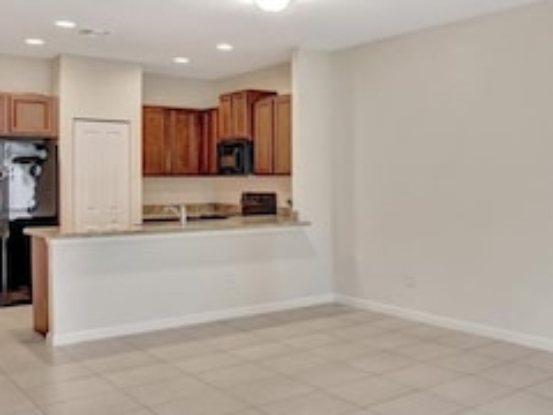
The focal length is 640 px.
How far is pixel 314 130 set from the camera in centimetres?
681

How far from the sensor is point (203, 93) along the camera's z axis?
30.7ft

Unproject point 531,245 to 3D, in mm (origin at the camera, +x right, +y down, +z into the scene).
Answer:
(1974, 306, 4717)

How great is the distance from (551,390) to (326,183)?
3.62 meters

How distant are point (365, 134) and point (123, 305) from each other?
2.66 metres

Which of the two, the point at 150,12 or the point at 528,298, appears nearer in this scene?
the point at 528,298

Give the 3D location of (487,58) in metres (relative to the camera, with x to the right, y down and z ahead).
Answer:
(1.74, -1.24, 5.06)

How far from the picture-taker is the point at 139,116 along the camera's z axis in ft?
26.7

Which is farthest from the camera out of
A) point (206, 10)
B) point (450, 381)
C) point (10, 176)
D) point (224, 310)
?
point (10, 176)

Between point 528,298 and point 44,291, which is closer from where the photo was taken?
point 528,298

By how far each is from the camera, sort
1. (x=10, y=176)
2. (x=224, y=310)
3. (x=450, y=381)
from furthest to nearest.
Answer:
1. (x=10, y=176)
2. (x=224, y=310)
3. (x=450, y=381)

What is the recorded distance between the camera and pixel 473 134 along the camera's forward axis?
5.21 metres

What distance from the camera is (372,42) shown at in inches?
249

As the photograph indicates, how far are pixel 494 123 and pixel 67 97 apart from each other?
4757mm

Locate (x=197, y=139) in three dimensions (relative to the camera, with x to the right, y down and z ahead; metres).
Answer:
(-0.94, -0.92, 9.17)

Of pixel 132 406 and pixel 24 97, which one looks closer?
pixel 132 406

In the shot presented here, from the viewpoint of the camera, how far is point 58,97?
304 inches

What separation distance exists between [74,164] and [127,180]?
0.57 metres

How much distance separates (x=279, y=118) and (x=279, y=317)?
8.15ft

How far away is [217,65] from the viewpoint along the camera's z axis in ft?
26.9

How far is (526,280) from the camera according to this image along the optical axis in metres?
4.78

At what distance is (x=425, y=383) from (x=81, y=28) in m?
4.41

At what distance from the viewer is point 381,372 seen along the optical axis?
175 inches
